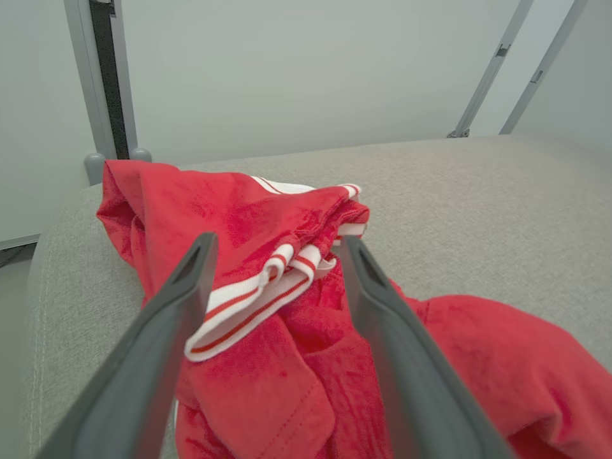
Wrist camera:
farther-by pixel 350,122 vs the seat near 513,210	0.449 meters
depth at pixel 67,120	0.487 meters
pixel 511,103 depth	0.989 meters
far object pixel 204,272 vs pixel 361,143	pixel 361,143
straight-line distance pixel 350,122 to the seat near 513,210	0.539 meters
